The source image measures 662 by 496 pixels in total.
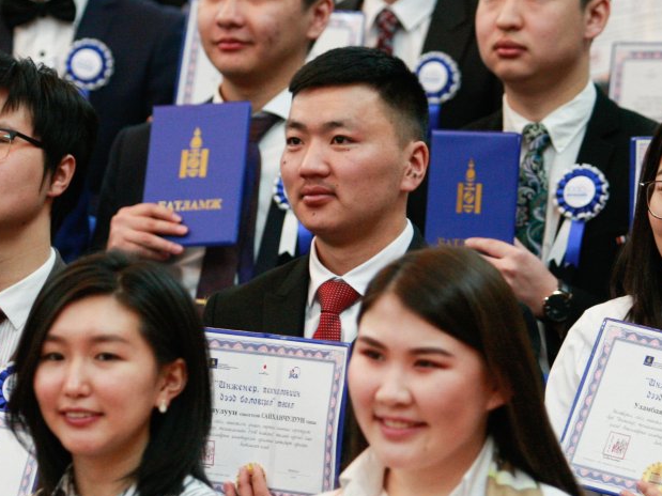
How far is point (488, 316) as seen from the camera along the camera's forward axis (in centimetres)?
647

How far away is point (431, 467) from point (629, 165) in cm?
390

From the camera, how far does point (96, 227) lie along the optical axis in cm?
1100

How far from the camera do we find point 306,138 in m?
9.34

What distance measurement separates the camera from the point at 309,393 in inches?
313

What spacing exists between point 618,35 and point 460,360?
667 cm

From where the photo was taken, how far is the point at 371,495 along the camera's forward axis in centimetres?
660

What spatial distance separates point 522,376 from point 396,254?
8.78 ft

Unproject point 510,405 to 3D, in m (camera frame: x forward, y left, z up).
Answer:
(6.55, -0.33, -0.29)

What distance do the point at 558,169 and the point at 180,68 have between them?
2.18 metres

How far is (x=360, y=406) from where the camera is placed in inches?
258

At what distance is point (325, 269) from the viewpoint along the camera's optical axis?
9.10 metres

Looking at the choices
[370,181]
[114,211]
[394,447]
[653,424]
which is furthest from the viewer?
[114,211]

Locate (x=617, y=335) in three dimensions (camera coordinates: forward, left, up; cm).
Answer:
(780, -63, -19)

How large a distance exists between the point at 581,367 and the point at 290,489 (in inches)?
28.8

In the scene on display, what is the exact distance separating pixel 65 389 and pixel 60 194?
2.74m

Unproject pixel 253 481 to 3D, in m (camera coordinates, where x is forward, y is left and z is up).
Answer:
(7.78, 0.17, -0.51)

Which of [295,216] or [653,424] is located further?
[295,216]

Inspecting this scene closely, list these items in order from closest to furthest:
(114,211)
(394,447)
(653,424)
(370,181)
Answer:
(394,447) < (653,424) < (370,181) < (114,211)

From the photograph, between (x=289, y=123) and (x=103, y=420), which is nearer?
(x=103, y=420)

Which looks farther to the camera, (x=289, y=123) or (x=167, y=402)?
(x=289, y=123)

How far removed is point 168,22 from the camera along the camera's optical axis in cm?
1272

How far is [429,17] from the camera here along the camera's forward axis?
12569mm
